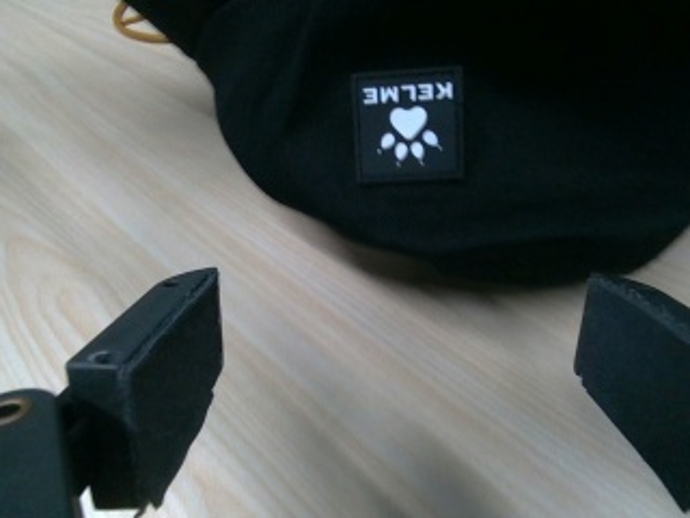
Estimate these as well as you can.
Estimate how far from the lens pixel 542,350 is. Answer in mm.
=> 152 millimeters
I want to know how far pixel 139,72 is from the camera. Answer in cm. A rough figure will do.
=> 32 centimeters
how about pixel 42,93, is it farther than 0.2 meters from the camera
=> yes
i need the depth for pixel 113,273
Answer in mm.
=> 196 millimeters
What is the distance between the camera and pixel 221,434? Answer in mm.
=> 145 millimeters
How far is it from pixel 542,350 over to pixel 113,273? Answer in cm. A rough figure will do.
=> 17 centimeters
